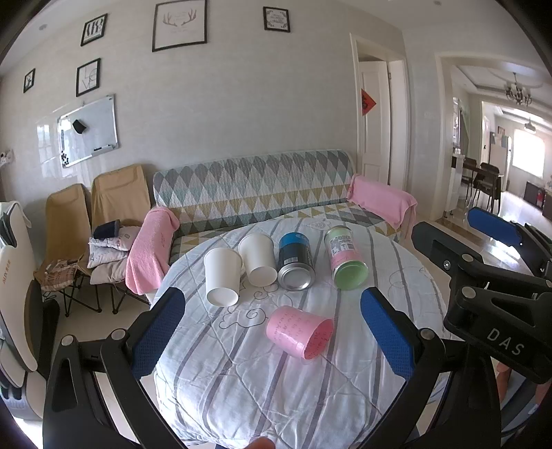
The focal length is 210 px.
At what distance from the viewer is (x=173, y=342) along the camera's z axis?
258 millimetres

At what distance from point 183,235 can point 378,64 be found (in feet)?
9.790

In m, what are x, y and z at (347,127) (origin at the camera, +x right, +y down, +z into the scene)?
(0.713, -0.923, 1.730)

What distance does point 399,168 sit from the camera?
7.547 feet

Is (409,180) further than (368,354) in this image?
Yes

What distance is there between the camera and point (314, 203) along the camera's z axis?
1.596 m

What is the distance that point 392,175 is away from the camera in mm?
2438

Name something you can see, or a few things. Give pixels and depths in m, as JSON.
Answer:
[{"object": "pink cup", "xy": [298, 333], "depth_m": 0.220}]

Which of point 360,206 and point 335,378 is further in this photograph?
point 360,206

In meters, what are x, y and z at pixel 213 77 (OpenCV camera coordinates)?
(-0.414, -1.071, 1.209)

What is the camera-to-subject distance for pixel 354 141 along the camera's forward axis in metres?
1.814

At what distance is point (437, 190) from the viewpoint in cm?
192.2

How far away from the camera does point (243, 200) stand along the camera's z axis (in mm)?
1424

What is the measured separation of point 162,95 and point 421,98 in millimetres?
2687

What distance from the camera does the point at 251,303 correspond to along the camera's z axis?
13.18 inches

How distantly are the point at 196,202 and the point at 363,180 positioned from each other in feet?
4.170

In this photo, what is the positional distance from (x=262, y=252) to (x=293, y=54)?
172.4 cm

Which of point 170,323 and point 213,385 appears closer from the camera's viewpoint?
point 170,323
